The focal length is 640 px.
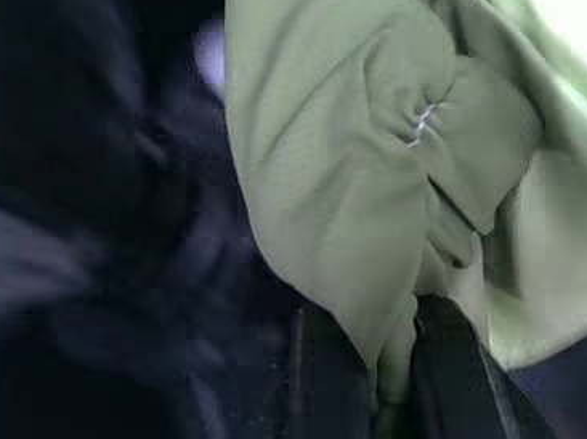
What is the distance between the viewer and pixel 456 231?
91 mm

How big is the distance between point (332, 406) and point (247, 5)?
0.053m

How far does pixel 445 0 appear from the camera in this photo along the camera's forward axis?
10.4cm

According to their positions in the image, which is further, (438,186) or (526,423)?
(438,186)

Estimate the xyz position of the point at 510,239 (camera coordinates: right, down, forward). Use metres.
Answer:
(0.036, 0.003, 0.104)

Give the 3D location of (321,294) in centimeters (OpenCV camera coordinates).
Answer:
(0.3, 0.9, 7.5)

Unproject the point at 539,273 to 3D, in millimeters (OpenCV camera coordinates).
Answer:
(42, 9, 105)

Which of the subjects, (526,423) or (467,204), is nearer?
(526,423)

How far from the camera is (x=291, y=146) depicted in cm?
7.9

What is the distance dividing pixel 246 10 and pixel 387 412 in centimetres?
5.5

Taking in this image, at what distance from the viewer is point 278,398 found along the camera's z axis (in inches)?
2.65

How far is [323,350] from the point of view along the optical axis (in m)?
0.069

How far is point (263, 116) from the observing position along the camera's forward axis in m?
0.081

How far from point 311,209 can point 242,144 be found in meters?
0.015

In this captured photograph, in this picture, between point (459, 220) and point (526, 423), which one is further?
point (459, 220)

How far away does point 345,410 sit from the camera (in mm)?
65

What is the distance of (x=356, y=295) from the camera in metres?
0.073

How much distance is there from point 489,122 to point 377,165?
0.99 inches

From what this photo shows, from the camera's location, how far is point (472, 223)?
0.305 feet
